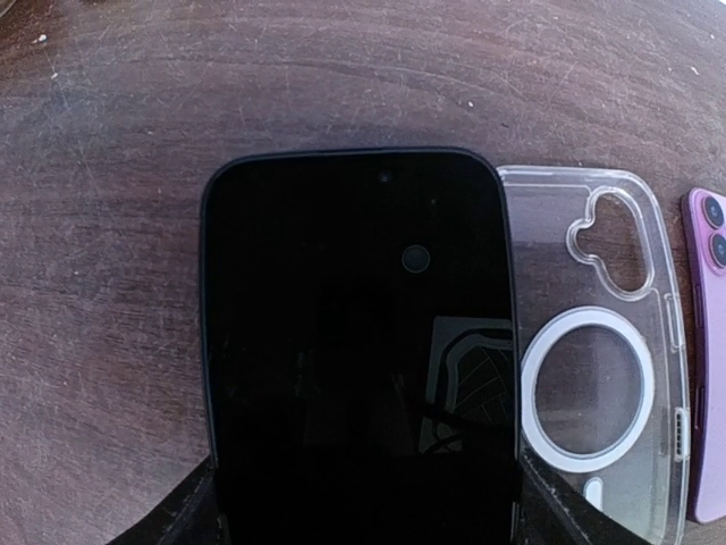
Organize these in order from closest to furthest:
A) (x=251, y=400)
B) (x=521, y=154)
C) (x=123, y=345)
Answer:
(x=251, y=400)
(x=123, y=345)
(x=521, y=154)

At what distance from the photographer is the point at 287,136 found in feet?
0.425

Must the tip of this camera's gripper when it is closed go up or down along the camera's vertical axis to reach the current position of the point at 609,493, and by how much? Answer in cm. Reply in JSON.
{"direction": "down", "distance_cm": 2.3}

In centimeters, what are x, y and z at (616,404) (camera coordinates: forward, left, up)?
(10.9, -8.6, -4.7)

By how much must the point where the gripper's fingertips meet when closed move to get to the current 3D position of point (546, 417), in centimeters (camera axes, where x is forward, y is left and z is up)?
(1.6, -5.5, 0.8)

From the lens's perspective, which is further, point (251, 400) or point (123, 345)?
point (123, 345)

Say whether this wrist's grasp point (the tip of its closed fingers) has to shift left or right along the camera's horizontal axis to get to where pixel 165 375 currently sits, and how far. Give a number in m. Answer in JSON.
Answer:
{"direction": "left", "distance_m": 0.066}

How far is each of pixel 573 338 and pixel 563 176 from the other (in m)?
0.061

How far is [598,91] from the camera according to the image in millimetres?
146

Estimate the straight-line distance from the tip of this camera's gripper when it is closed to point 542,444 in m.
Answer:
0.055

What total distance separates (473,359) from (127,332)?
0.349ft

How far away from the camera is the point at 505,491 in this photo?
7.9 cm

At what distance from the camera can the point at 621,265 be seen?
0.122 metres

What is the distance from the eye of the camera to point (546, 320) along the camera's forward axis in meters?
0.116

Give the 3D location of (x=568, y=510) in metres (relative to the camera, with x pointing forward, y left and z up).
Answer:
(0.058, -0.039, -0.047)

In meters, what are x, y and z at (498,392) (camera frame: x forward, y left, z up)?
(0.083, -0.030, -0.028)

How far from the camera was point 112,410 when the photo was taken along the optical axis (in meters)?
0.102

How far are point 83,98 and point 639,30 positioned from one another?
313 millimetres

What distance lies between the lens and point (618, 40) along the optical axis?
6.28 inches

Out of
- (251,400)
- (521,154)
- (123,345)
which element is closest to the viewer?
(251,400)

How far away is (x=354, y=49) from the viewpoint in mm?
143

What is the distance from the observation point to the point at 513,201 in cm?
12.6

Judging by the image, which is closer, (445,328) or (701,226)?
(445,328)

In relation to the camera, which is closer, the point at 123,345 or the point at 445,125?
the point at 123,345

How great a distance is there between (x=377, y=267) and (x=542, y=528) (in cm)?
7.2

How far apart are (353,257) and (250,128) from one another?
7.9cm

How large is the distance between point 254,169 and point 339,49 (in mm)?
92
